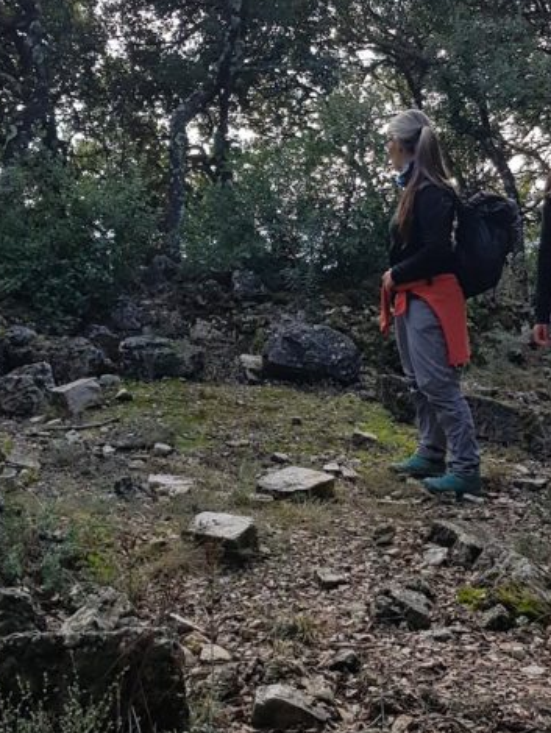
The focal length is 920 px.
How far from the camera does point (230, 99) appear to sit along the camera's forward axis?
64.0 ft

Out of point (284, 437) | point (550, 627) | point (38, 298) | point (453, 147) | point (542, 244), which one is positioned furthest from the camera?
point (453, 147)

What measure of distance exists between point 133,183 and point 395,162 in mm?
7337

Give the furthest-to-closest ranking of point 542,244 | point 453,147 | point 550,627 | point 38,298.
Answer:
point 453,147 → point 38,298 → point 542,244 → point 550,627

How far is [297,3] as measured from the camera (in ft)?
60.1

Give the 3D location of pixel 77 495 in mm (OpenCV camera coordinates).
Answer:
(-1192, 775, 5517)

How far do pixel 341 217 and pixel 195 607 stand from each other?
9238 mm

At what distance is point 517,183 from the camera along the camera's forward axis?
58.0ft

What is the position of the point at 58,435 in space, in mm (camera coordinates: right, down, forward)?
(-1716, 550, 7254)

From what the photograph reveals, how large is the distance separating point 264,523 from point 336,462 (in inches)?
59.1

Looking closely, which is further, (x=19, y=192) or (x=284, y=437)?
(x=19, y=192)

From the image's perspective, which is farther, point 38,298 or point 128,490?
point 38,298

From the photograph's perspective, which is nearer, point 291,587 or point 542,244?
point 291,587

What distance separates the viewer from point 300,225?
12.6m

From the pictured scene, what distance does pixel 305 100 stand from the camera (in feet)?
61.6

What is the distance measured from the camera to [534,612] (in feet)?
12.6

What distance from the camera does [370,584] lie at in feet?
14.2

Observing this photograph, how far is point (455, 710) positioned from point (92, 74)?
1758 cm

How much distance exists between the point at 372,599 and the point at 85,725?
184 cm

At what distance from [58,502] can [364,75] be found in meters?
14.8

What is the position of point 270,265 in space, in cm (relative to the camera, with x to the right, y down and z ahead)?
(-6, -140, 1274)

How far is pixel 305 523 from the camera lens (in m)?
5.25

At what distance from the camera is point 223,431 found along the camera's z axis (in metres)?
7.49
